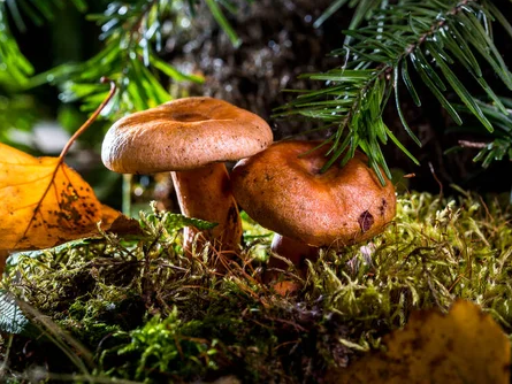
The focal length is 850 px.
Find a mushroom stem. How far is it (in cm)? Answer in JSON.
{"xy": [208, 207], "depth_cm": 26.9}
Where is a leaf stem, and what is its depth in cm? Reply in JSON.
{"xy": [90, 118], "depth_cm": 29.4}
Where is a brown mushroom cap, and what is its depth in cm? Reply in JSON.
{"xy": [183, 137], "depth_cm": 24.3}
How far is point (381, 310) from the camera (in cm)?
23.4
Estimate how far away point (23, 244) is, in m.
0.27
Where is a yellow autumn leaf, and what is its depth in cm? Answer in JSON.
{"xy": [9, 197], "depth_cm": 28.1}
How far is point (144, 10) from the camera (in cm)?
33.5
